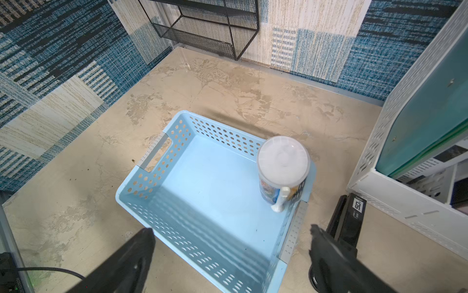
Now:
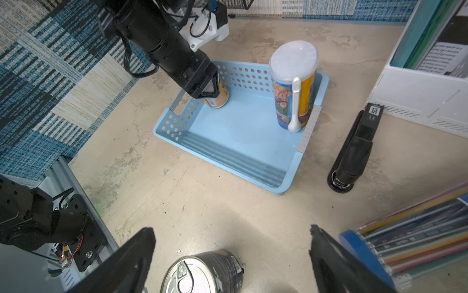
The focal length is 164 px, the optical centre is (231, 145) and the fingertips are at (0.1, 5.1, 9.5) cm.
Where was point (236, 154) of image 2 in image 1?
[213, 225]
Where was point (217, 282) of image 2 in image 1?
out of view
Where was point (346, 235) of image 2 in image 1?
out of view
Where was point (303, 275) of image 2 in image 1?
out of view
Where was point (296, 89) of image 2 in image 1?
[283, 195]
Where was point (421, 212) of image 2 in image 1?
out of view
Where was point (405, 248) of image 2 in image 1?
out of view
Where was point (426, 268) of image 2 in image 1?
out of view
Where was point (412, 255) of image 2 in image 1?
out of view
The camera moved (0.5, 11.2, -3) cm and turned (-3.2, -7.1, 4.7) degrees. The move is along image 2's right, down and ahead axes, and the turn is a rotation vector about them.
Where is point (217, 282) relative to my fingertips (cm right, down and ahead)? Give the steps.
Match in image 1: out of view, so can't triangulate
Estimated depth ≈ 18.8 cm
Right of the camera ≈ -1.5 cm
Down from the camera ≈ 14.7 cm
From the fingertips = (right, down, depth) − fingertips = (-1.5, 14.7, 18.8) − (0.1, 5.1, 9.5) = (-1.6, 9.6, 9.3) cm
Between the fingers? no
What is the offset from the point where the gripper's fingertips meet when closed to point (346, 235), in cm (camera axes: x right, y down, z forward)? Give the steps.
Match in image 1: out of view, so can't triangulate
Estimated depth ≈ 21.0 cm
Right of the camera ≈ 14.8 cm
Down from the camera ≈ 10.8 cm
From the fingertips = (right, down, depth) − fingertips = (14.8, 10.8, 21.0) − (0.1, 5.1, 9.5) = (14.7, 5.7, 11.5) cm
Between the fingers? no
